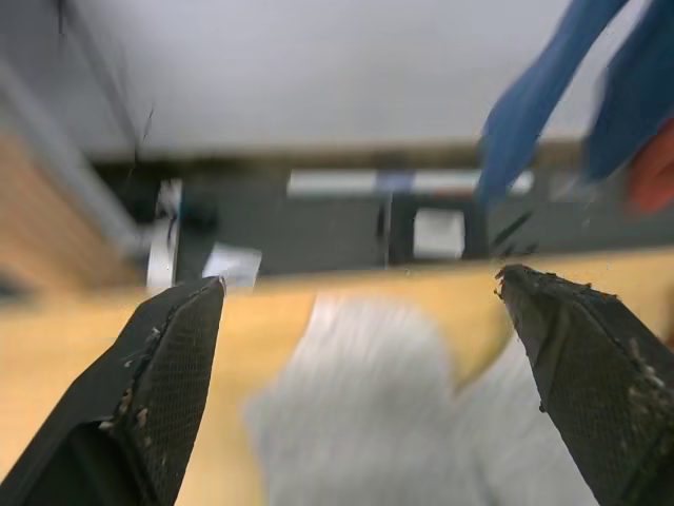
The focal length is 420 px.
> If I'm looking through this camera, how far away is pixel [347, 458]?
19.0cm
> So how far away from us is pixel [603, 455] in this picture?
6.8cm
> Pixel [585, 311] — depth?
7.4cm
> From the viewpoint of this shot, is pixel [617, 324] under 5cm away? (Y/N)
N
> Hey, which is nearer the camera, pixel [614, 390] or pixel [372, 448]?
Pixel [614, 390]
